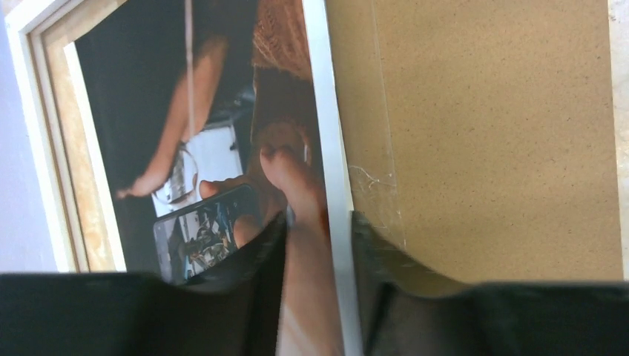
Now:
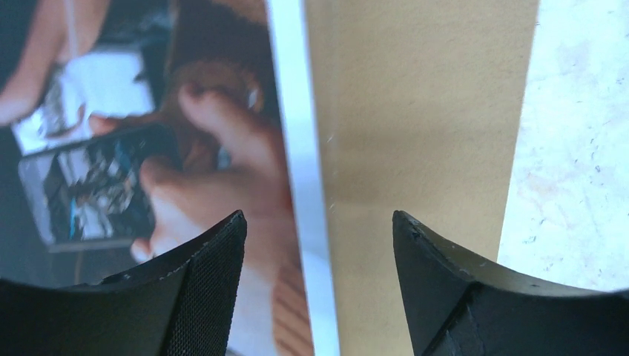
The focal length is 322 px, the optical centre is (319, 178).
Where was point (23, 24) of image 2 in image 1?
[163, 117]
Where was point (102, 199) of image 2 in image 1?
[208, 254]
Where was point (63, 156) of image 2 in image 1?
[181, 218]
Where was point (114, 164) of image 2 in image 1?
[216, 223]
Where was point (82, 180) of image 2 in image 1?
[194, 238]
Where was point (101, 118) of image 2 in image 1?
[208, 183]
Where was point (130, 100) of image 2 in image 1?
[227, 165]
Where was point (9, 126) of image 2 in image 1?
[150, 195]
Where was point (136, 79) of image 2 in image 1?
[231, 147]
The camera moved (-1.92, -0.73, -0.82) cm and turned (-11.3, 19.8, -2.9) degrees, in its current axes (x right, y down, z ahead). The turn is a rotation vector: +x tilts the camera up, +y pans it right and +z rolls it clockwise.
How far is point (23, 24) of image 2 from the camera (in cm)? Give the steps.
Same point in image 1: (163, 117)
Lens distortion: small
With the camera's turn undone = (163, 117) rotated by (11.3, -19.8, 2.9) degrees = (-25, 2)
Parallax in x = -25 − 23 = -48 px
Pixels from centre = -25 − 319 = -344 px
Depth = (focal length × move right − pixels from centre × move ahead) / parallax = (322 × (-1.92) − (-344) × (-0.82)) / (-48) = (-618.24 − 282.08) / (-48) = -900.32 / (-48) = 18.8 cm
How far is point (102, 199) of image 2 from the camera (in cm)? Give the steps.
Same point in image 1: (208, 254)
Lens distortion: small
With the camera's turn undone = (208, 254) rotated by (11.3, -19.8, 2.9) degrees = (63, 188)
Parallax in x = 63 − 102 = -39 px
Pixels from centre = 63 − 319 = -256 px
Depth = (focal length × move right − pixels from centre × move ahead) / parallax = (322 × (-1.92) − (-256) × (-0.82)) / (-39) = (-618.24 − 209.92) / (-39) = -828.16 / (-39) = 21.2 cm
